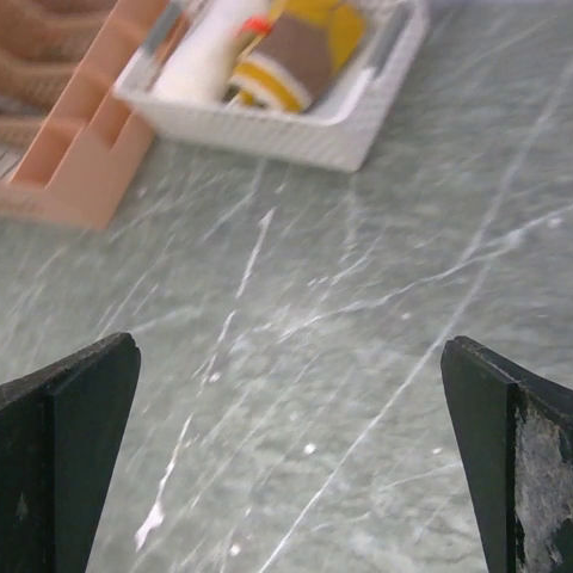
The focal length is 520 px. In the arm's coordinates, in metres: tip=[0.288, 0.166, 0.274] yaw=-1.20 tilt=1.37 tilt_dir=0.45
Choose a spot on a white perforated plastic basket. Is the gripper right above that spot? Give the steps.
White perforated plastic basket: at (322, 137)
Going straight down, the gripper lands at: (429, 472)
Error right in the image ≈ -0.056 m
Error up in the image ≈ 0.278 m
Image right, in the arm's axes = (cos(yaw), sin(yaw)) = (cos(-1.20), sin(-1.20)) = (0.362, -0.932)
Image up, in the arm's axes = (-sin(yaw), cos(yaw)) = (0.932, 0.362)
Move = error right × image right + error up × image up = -0.056 × (0.362, -0.932) + 0.278 × (0.932, 0.362) = (0.239, 0.153) m
Goal = tip + move = (0.288, 0.166) + (0.239, 0.153) = (0.527, 0.319) m
Distance to move = √(0.239² + 0.153²) = 0.284 m
Lined up (within 0.02 m)? 0.284 ≥ 0.02, so no
